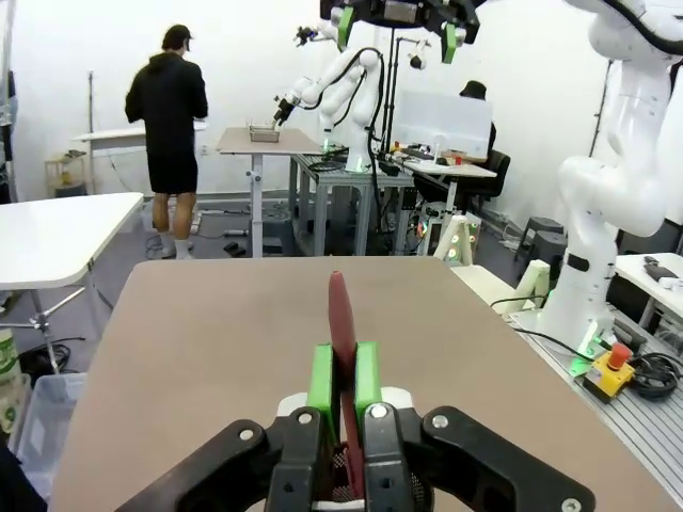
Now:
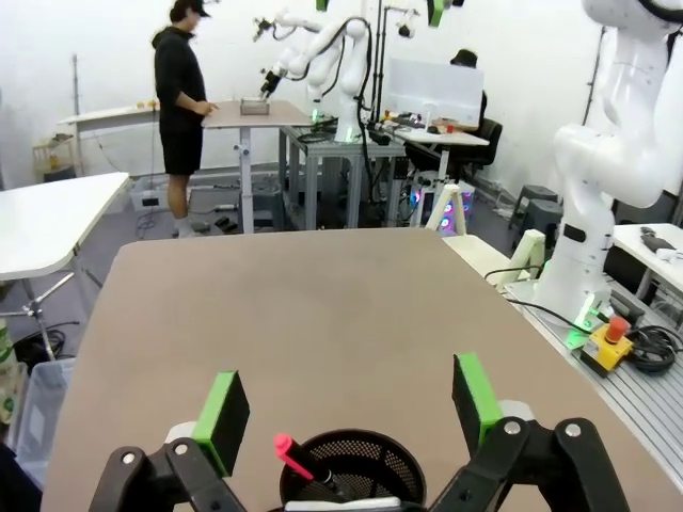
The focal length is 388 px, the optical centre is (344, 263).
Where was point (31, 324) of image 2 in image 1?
[37, 337]
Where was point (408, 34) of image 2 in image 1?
[419, 65]
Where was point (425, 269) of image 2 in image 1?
[432, 296]
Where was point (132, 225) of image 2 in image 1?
[142, 246]
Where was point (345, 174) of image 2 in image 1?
[354, 203]
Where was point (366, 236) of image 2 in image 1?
[375, 263]
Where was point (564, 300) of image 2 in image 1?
[567, 328]
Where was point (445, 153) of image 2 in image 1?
[453, 184]
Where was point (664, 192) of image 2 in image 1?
[666, 221]
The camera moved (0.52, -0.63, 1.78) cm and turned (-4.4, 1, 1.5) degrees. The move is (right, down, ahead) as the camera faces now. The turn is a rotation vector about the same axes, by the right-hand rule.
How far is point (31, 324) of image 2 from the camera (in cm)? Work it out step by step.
Match in image 1: (37, 337)
Lens distortion: too large to triangulate
Depth by eye ≈ 161.8 cm
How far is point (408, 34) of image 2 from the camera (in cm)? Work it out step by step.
Match in image 1: (419, 65)
Lens distortion: too large to triangulate
Depth by eye ≈ 230.6 cm
